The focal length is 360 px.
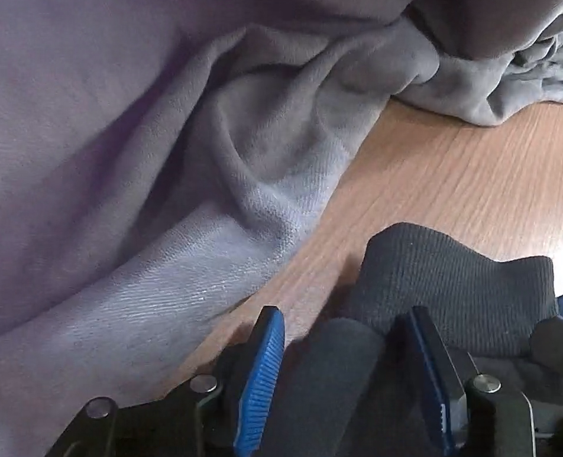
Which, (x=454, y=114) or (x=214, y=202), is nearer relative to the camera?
(x=214, y=202)

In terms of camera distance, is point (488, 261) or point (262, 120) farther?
point (262, 120)

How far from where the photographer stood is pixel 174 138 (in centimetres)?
13.9

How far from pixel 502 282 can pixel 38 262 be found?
17.5 cm

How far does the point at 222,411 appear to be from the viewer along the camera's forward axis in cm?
7.3

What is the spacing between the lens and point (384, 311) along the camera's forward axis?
116mm

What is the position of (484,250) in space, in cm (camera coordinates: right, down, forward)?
(10.7, 1.2, 17.1)

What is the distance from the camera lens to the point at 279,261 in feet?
0.446

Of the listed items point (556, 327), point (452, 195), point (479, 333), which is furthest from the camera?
point (452, 195)

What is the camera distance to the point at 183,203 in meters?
0.138

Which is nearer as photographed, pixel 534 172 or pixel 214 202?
pixel 214 202

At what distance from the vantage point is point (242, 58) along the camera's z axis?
5.79 inches

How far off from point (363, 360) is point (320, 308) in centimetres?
4.8

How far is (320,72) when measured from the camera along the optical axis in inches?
6.38

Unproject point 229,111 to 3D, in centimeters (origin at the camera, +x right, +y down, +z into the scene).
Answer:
(-2.4, -4.9, 14.9)

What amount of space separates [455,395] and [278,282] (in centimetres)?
9.8

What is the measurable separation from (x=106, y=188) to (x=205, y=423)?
0.091 meters

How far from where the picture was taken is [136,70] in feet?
0.367

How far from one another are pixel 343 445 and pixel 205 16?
6.33 inches

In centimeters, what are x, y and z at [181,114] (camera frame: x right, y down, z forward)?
(-4.1, -4.5, 13.7)

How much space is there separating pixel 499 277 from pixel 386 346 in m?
0.060

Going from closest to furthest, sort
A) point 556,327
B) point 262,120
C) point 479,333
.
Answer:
point 556,327 → point 479,333 → point 262,120

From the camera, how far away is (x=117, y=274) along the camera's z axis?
0.113 metres
